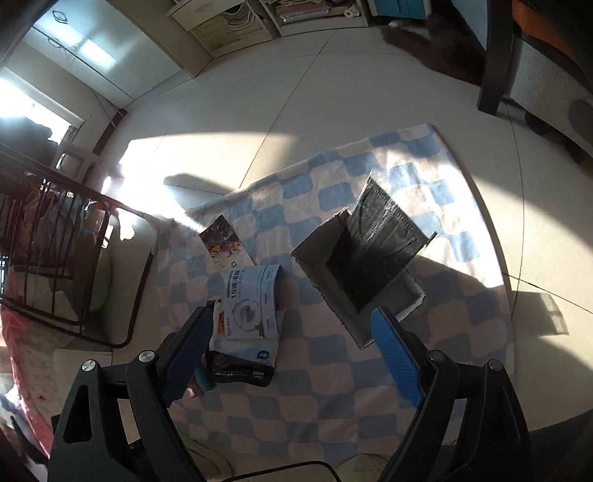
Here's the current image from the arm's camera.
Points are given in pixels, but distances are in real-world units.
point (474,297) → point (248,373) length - 38.5 cm.
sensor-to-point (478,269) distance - 24.0 cm.
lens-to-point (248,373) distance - 36.3 cm.
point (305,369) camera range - 34.5 cm.
